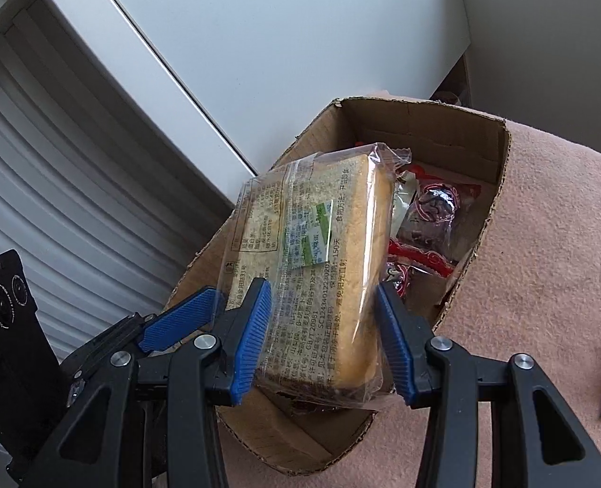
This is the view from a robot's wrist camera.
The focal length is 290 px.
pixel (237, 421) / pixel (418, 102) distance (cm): 26.1
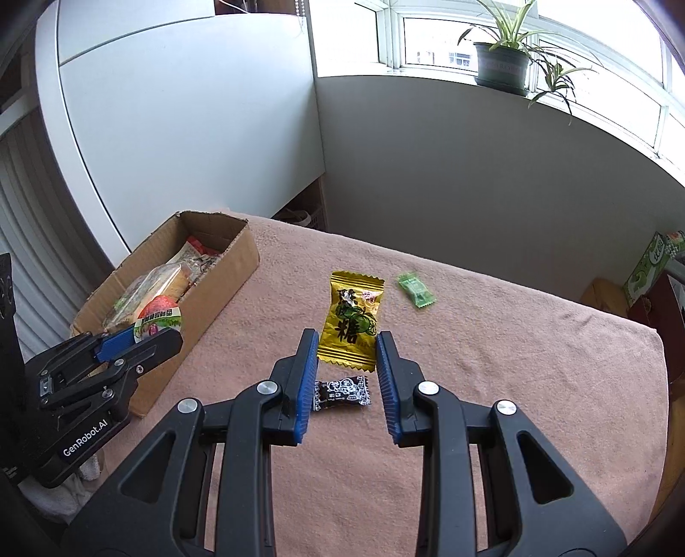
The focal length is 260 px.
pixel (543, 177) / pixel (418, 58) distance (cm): 100.9
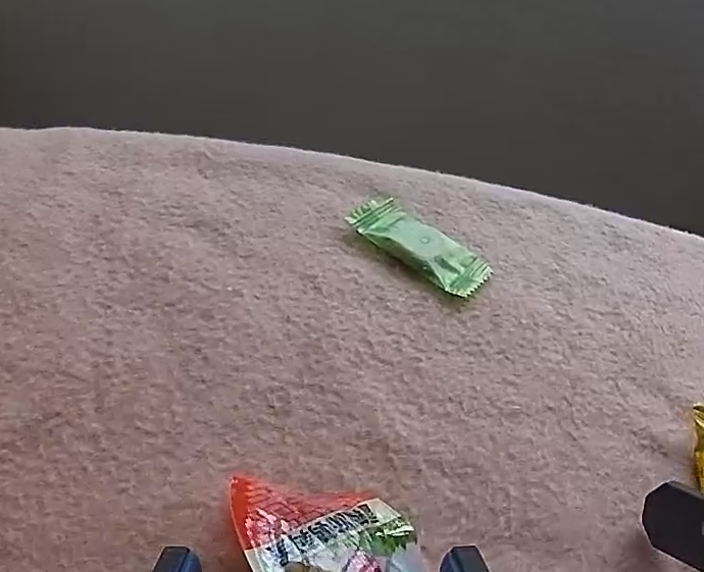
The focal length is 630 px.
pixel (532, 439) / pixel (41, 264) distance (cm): 15.0
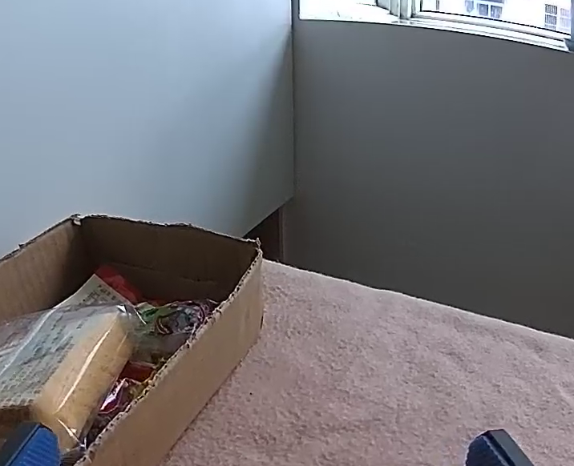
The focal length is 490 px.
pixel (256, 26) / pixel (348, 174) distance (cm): 29.6
